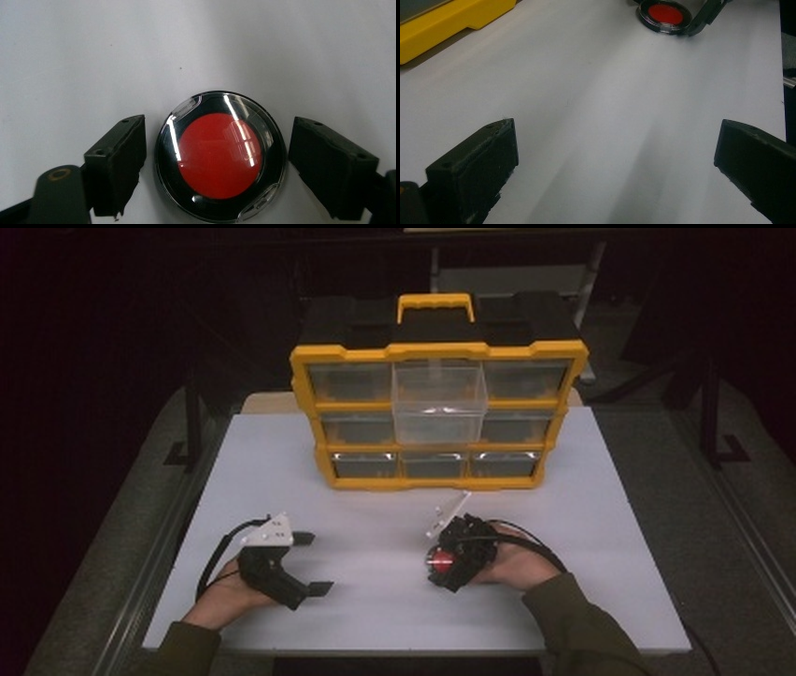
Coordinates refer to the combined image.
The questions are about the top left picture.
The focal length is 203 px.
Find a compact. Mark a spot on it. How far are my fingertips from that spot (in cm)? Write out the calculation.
Where the fingertips would meet: pixel (213, 127), depth ≈ 11.2 cm
Compact: pixel (220, 155), depth ≈ 9.5 cm
Ahead = object depth − fingertip depth = 9.5 − 11.2 = -1.7 cm
Right of the fingertips ≈ 0.2 cm
Down from the fingertips ≈ 1.2 cm
Straight-line distance = √(ahead² + right² + down²) = √((-1.7)² + 0.2² + 1.2²) = 2.1 cm
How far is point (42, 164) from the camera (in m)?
0.102
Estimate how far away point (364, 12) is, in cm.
12.1
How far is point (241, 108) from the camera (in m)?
0.100
